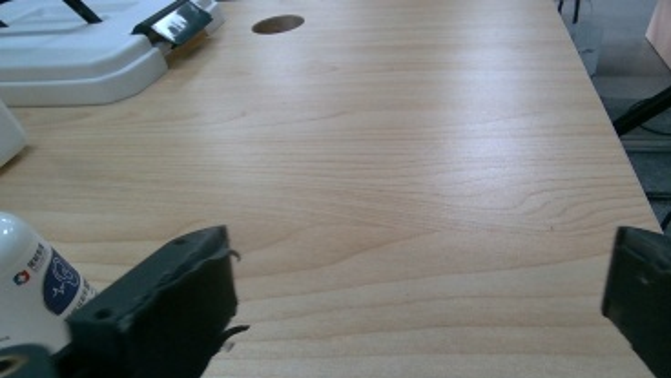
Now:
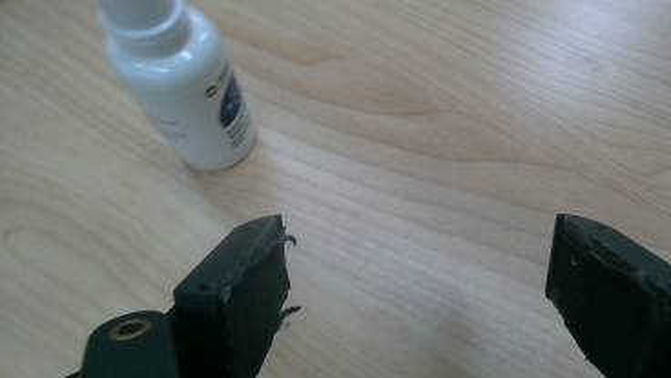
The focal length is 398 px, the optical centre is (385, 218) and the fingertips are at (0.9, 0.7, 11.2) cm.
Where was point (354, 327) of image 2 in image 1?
out of view
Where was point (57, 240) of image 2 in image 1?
out of view
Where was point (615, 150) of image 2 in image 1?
[476, 199]
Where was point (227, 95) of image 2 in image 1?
[49, 279]
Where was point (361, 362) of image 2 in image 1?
out of view
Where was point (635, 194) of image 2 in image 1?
[510, 226]
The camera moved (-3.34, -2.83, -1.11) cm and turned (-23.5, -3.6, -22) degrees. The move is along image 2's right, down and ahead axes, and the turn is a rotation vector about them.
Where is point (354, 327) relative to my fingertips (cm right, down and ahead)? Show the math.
In image 1: out of view, so can't triangulate
Depth by eye ≈ 13.2 cm
Right of the camera = (x − centre x) × depth / focal length = (354 − 385) × 13.2 / 398 = -1.0 cm
Down from the camera = (y − centre y) × depth / focal length = (327 − 218) × 13.2 / 398 = 3.6 cm
From the fingertips = (right, down, depth) − fingertips = (-1.0, 3.6, 13.2) − (0.9, 0.7, 11.2) = (-1.9, 2.9, 2.0) cm
Would the fingertips close on that exact spot? no
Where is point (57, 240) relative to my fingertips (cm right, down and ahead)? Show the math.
In image 1: out of view, so can't triangulate
Depth by eye ≈ 13.6 cm
Right of the camera ≈ -11.4 cm
Down from the camera ≈ 0.7 cm
From the fingertips = (right, down, depth) − fingertips = (-11.4, 0.7, 13.6) − (0.9, 0.7, 11.2) = (-12.3, 0.0, 2.4) cm
Would the fingertips close on that exact spot? no
